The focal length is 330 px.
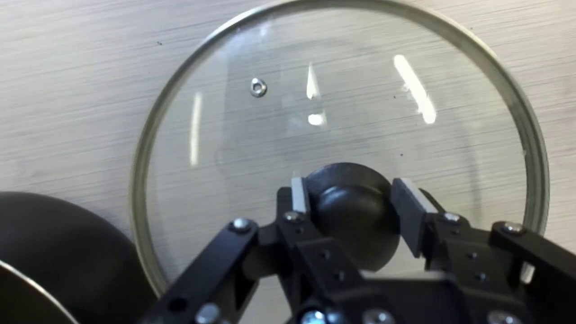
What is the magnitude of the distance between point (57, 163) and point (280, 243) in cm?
26.3

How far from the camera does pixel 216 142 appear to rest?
11.02 inches

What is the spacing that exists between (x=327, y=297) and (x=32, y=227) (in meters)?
0.21

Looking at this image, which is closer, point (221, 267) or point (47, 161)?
point (221, 267)

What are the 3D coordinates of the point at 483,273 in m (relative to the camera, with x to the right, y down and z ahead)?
(0.053, 0.030, 0.091)

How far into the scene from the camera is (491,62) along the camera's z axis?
18.5 cm

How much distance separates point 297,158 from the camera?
28.5cm

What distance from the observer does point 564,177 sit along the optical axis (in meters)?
0.29

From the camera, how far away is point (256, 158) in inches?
11.18

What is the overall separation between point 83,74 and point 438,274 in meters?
0.30

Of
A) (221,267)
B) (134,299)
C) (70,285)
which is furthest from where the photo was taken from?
(134,299)

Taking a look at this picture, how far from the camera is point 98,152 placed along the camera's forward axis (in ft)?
0.94

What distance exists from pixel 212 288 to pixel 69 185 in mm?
268

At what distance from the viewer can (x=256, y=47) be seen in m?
0.27

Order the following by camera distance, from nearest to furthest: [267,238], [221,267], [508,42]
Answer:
1. [221,267]
2. [267,238]
3. [508,42]

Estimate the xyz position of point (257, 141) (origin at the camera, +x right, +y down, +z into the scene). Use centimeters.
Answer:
(-2.7, -1.9, 28.1)

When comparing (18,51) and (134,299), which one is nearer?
(134,299)

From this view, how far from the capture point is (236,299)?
0.361ft

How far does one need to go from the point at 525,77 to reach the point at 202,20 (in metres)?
0.27

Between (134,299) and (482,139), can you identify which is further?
(482,139)

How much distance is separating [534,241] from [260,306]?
256 millimetres

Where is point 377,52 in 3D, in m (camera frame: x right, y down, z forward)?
(0.073, -0.091, 0.271)

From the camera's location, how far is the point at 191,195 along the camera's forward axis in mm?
286
